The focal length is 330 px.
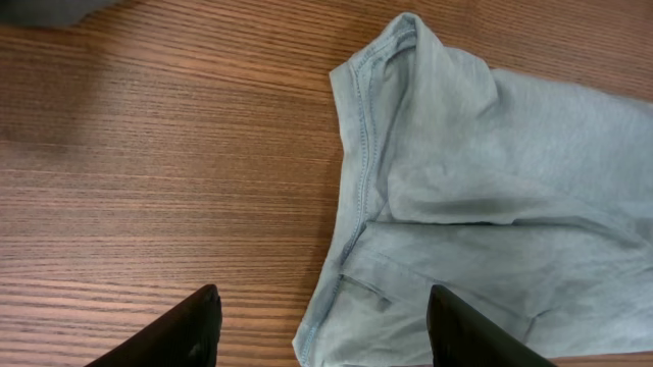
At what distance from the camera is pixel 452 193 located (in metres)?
0.22

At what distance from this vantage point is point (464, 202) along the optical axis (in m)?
0.23

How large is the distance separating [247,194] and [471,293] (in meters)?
0.17

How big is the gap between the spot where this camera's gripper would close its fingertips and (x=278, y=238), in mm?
113

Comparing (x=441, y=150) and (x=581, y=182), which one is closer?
(x=441, y=150)

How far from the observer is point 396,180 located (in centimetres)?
21.2

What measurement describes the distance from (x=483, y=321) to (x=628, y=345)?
1.119ft

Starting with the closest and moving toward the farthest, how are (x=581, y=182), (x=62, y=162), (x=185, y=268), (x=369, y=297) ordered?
(x=62, y=162), (x=185, y=268), (x=369, y=297), (x=581, y=182)

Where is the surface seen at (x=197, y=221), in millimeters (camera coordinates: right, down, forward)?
(-76, 22, 192)

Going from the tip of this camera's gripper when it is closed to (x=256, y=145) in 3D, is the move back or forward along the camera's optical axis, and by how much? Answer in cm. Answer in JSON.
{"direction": "forward", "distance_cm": 9.4}

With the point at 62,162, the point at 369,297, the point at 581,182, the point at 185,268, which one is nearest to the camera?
the point at 62,162

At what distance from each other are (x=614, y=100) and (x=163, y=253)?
319 mm

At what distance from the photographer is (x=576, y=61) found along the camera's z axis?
0.22 metres

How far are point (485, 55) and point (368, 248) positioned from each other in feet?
0.47

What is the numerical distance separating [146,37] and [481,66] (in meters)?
0.19

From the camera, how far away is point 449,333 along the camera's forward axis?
79mm

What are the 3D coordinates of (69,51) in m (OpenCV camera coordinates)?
(-0.126, -0.065, 0.161)

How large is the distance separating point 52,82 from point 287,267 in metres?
0.16

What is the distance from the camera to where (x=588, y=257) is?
0.850 feet

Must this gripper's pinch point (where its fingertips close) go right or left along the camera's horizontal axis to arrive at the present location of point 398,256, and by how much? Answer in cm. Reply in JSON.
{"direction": "right", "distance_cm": 4.8}

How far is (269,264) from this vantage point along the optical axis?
0.21 meters

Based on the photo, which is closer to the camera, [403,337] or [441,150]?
[441,150]

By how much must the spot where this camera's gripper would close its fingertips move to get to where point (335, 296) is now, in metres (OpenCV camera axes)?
(0.006, 0.040, 0.123)

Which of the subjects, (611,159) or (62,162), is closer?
(62,162)

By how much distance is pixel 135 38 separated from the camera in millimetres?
165

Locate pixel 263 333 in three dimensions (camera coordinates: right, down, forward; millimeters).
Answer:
(-42, 99, 218)

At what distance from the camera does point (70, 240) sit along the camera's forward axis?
180mm
